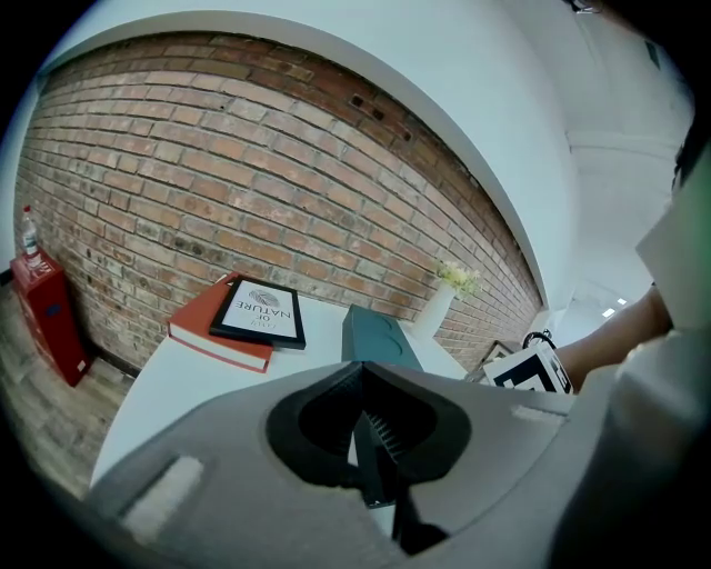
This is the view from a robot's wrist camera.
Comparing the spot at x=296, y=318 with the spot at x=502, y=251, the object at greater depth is the spot at x=502, y=251.
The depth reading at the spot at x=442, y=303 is 577 millimeters.
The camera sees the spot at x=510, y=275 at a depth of 965 millimeters.
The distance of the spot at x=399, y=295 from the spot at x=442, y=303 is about 171 millimeters.
